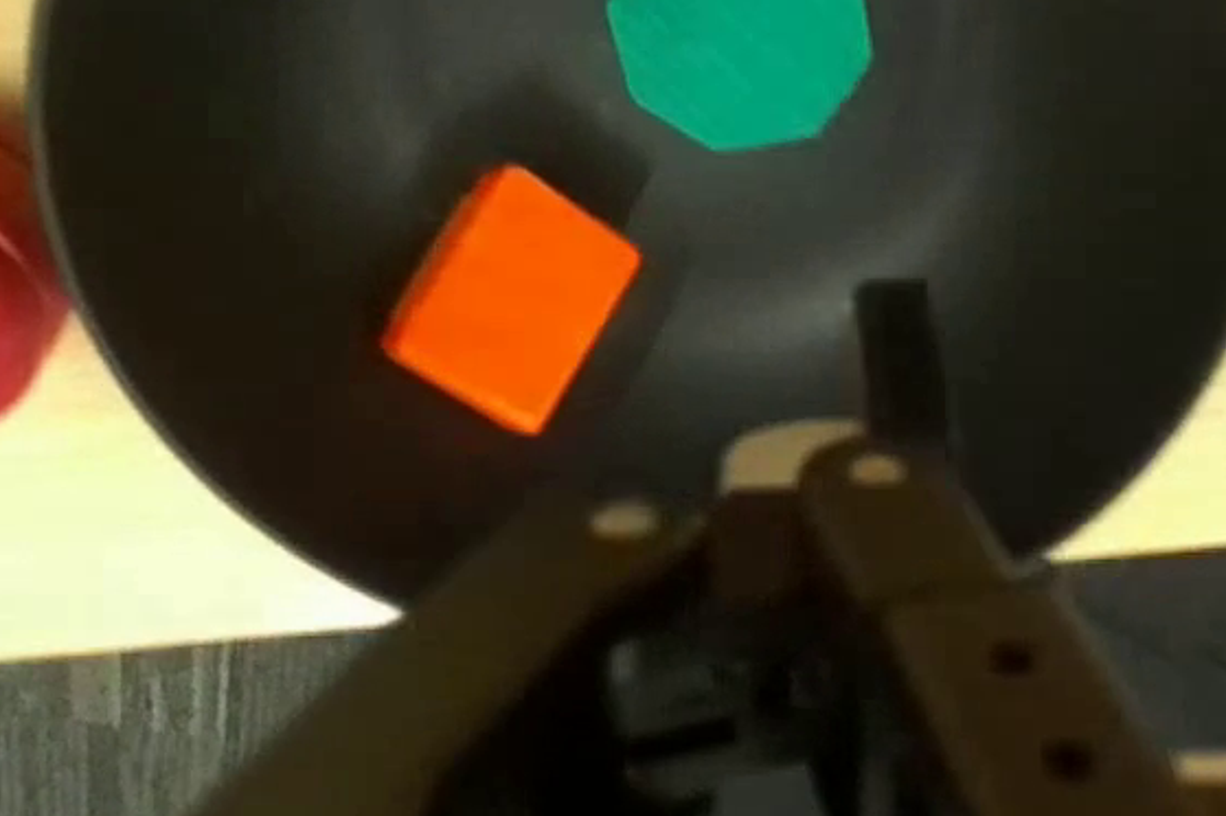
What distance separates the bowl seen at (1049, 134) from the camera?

Roughly 26.8 centimeters.

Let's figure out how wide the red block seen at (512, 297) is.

Approximately 3.2 centimeters.

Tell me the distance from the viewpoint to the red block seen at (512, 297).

I'd estimate 27.3 centimeters.

